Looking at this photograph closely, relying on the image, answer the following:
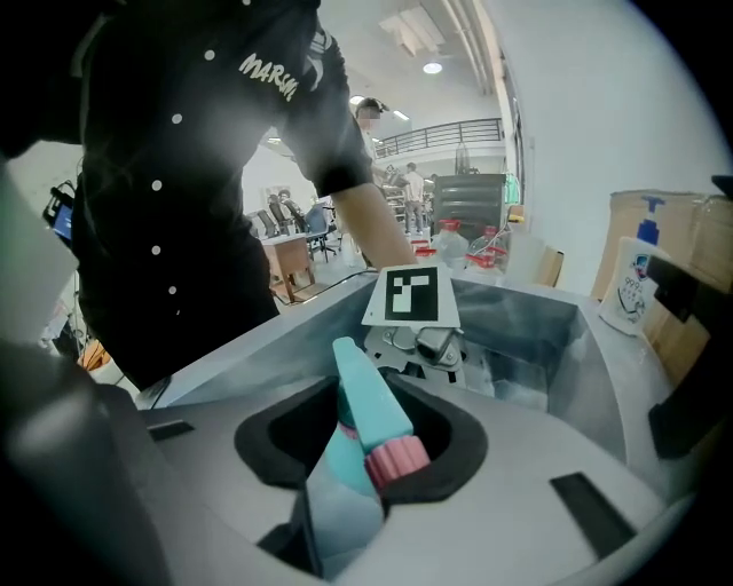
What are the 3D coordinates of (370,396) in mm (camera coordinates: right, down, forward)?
(3, 52, 76)

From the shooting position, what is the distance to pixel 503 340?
0.850ft

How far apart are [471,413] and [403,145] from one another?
6867 millimetres

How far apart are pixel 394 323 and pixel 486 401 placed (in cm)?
10.5

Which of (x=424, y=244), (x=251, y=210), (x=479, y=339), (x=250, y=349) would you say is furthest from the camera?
(x=251, y=210)

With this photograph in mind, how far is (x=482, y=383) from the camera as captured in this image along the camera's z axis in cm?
22.7

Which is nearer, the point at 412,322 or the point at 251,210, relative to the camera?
the point at 412,322

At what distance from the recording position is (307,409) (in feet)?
0.224

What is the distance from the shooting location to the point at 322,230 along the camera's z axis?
2.700 metres

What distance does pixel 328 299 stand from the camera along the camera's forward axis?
0.881 feet

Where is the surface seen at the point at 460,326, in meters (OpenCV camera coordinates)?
(0.191, 0.073, 0.311)

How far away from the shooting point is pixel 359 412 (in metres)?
0.068

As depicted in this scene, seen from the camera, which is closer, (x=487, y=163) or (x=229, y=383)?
(x=229, y=383)

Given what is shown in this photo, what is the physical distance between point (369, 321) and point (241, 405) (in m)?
0.131

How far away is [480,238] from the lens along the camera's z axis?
3.184 ft

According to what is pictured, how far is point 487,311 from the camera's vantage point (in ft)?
0.874

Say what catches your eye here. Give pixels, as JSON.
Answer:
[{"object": "cardboard box", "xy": [687, 240]}, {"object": "white pump bottle", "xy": [635, 286]}]

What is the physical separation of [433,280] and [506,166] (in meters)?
5.567
